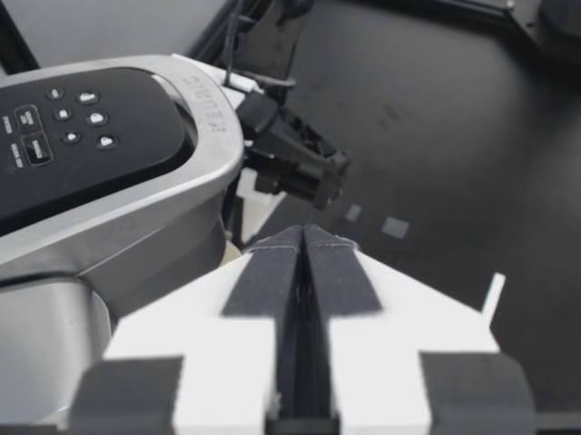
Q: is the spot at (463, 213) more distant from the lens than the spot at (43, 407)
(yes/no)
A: Yes
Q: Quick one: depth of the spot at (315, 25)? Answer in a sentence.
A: Looking through the camera, the spot at (315, 25) is about 70.9 cm away.
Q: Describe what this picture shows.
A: A gripper with black and white fingers points toward a dark surface, with a silver and black Keurig machine on the left and a black mechanical device behind it.
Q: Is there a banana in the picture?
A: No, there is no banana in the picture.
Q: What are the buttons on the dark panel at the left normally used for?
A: They are normally pressed to control the appliance, such as by choosing its settings.
